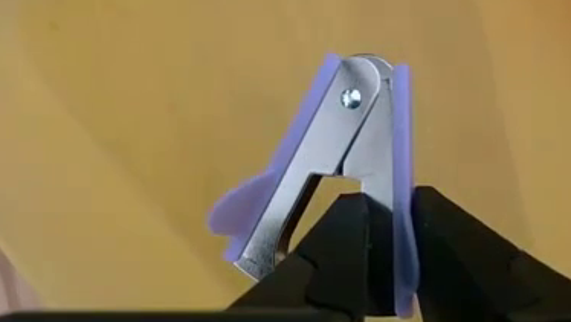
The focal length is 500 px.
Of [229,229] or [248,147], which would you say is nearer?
[229,229]

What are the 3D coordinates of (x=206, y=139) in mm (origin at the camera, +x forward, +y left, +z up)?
(186, 28, 8)

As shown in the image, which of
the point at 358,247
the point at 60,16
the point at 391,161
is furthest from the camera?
the point at 60,16

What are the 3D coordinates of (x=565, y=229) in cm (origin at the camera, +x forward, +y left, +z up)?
(16.8, -9.9, -2.5)

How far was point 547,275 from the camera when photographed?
0.064 metres

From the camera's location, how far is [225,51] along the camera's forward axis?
0.185 m

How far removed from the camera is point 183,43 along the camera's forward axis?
0.613 ft

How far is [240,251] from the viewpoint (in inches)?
4.47

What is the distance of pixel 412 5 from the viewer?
17.5 cm

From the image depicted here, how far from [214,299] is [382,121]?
11.0 centimetres

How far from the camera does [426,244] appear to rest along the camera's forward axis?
0.085m

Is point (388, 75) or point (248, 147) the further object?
point (248, 147)

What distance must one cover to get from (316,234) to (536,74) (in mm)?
130

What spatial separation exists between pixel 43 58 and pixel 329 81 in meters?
0.134

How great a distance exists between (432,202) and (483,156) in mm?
89

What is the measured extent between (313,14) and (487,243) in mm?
127

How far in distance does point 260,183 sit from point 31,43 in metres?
0.131

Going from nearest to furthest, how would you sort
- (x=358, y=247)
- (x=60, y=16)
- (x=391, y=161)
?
(x=358, y=247) → (x=391, y=161) → (x=60, y=16)

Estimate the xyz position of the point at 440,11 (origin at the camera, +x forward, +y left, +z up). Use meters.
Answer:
(0.174, -0.057, 0.055)

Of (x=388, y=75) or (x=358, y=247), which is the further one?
(x=388, y=75)

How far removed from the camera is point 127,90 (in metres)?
0.190

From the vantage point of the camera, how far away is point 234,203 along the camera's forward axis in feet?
0.381

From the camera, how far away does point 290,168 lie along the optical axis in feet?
0.361
